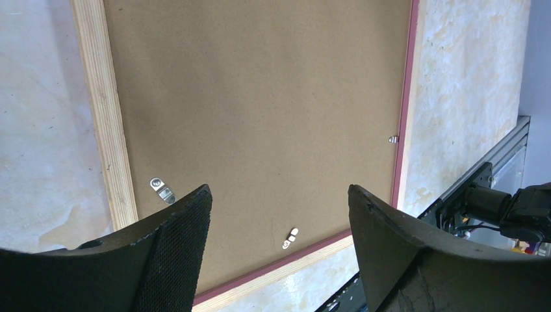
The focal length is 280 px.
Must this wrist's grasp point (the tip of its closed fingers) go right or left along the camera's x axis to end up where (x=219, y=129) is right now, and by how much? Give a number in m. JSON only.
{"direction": "left", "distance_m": 0.049}

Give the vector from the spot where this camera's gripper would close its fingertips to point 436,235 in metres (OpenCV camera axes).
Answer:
(0.046, 0.004, -0.068)

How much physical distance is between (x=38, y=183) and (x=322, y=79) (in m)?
0.236

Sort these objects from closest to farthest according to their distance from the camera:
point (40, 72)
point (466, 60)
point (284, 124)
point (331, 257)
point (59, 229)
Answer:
point (40, 72) → point (59, 229) → point (284, 124) → point (331, 257) → point (466, 60)

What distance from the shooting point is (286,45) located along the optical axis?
0.245 meters

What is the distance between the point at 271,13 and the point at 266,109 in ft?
0.260

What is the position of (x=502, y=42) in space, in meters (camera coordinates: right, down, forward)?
(0.397, -0.203, 0.496)

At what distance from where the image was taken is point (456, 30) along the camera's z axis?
1.318ft

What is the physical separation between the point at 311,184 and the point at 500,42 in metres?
0.466

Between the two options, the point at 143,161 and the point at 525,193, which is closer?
the point at 143,161

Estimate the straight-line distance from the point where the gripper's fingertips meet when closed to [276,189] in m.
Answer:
0.127

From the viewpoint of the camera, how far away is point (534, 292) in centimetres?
4.4

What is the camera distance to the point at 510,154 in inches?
25.29

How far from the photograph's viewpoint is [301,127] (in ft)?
0.898

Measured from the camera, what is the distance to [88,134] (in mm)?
179

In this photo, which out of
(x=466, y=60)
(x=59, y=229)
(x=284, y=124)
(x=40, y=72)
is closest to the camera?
(x=40, y=72)

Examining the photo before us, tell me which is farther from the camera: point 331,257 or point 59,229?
point 331,257

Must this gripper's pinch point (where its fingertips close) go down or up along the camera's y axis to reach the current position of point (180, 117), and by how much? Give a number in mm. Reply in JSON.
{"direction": "up", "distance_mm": 48}

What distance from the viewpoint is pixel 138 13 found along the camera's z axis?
7.05 inches

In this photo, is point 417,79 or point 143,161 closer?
point 143,161

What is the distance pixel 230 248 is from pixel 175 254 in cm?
17.1

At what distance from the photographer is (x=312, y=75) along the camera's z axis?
0.880 ft

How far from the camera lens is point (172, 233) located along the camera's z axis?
0.094 m

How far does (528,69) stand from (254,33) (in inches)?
26.76

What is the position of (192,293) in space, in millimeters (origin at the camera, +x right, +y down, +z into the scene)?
(-37, 57, 117)

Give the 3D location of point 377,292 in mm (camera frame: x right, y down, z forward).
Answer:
(36, 51, 104)

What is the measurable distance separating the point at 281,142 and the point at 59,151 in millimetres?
167
